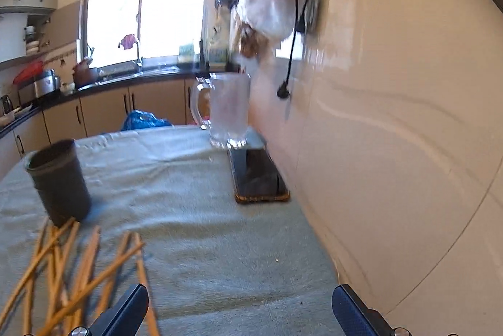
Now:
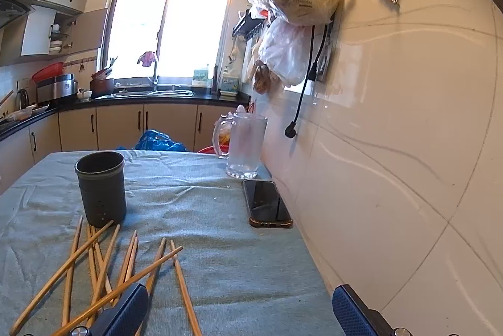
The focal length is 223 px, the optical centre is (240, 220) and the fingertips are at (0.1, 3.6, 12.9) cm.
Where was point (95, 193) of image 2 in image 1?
[50, 190]
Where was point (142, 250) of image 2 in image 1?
[103, 249]
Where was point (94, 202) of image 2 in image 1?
[51, 200]
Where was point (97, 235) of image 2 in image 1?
[57, 237]
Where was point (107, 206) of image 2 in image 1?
[65, 202]
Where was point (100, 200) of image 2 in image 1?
[56, 196]
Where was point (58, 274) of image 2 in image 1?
[19, 288]
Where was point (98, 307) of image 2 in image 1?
[54, 324]
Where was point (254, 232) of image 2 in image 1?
[241, 211]
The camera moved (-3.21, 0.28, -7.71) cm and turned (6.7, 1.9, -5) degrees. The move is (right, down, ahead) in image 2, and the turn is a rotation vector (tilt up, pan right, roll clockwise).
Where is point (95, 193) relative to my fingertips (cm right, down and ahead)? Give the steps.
In image 1: (50, 190)
Lens distortion: too large to triangulate
Estimated depth ≈ 26.9 cm
Right of the camera ≈ -20.7 cm
Down from the camera ≈ -3.8 cm
From the fingertips = (right, down, depth) − fingertips = (-20.7, -3.8, 26.9) − (0.1, 3.6, 12.9) = (-20.8, -7.4, 14.0) cm
If I closed now, would that point be between the fingertips? no
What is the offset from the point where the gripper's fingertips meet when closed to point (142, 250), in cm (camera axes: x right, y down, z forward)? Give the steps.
In image 1: (103, 249)
Lens distortion: too large to triangulate
Estimated depth ≈ 28.9 cm
Right of the camera ≈ -13.8 cm
Down from the camera ≈ 4.2 cm
From the fingertips = (right, down, depth) − fingertips = (-13.8, 4.2, 28.9) − (0.1, 3.6, 12.9) = (-13.9, 0.6, 16.0) cm
If I closed now, would that point be between the fingertips? no
